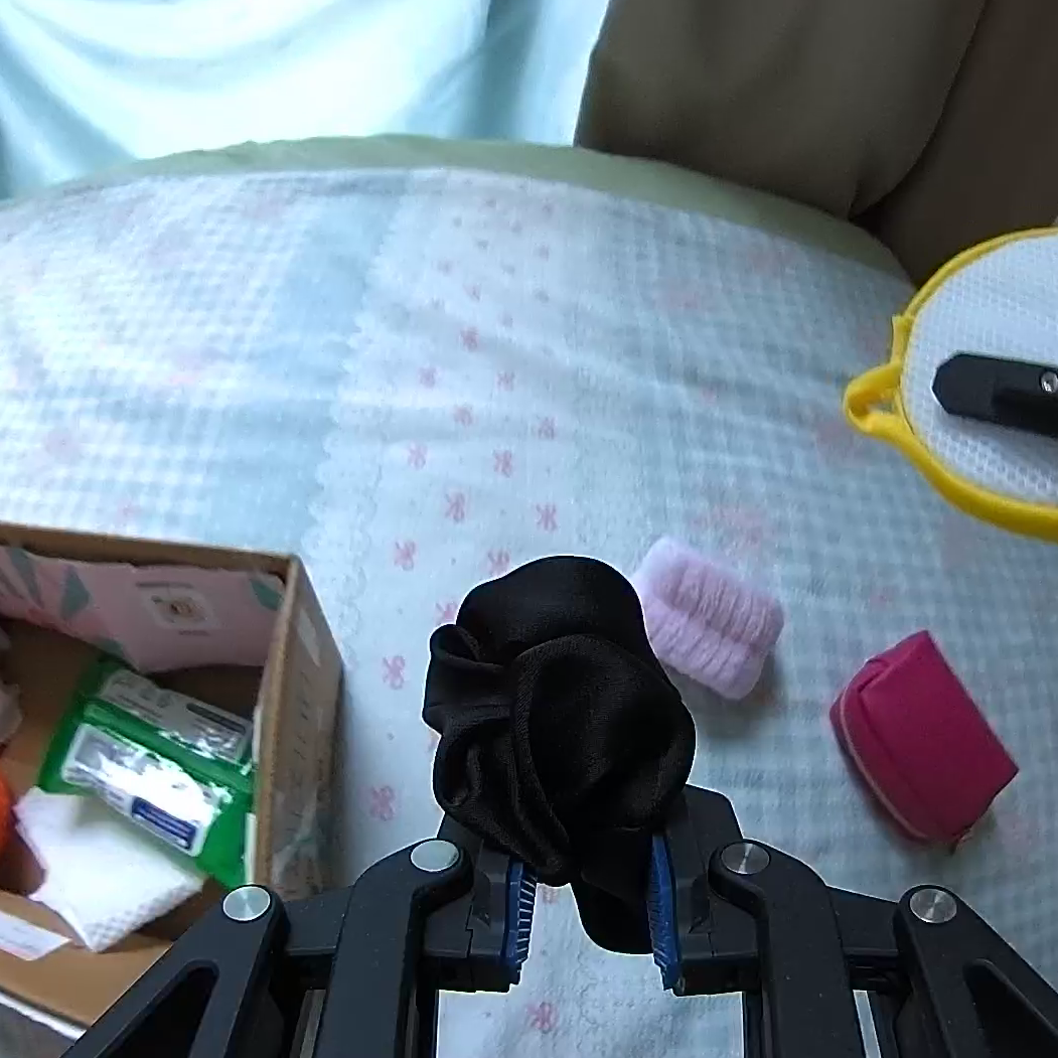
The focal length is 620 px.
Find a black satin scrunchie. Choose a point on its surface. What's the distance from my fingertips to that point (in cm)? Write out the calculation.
Where the fingertips would meet: pixel (589, 745), depth ≈ 13.1 cm
Black satin scrunchie: pixel (556, 713), depth ≈ 8.7 cm
Ahead = object depth − fingertip depth = 8.7 − 13.1 = -4.4 cm
Right of the fingertips ≈ -0.5 cm
Down from the fingertips ≈ -1.6 cm
Straight-line distance = √(ahead² + right² + down²) = √((-4.4)² + (-0.5)² + (-1.6)²) = 4.7 cm
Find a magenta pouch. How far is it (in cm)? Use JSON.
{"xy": [923, 738], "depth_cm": 26.5}
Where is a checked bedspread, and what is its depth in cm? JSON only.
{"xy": [390, 370], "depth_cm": 35.2}
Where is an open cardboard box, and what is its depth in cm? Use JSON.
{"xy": [299, 693], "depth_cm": 18.7}
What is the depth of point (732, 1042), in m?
0.220
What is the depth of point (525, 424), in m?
0.350
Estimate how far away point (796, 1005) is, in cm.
5.2
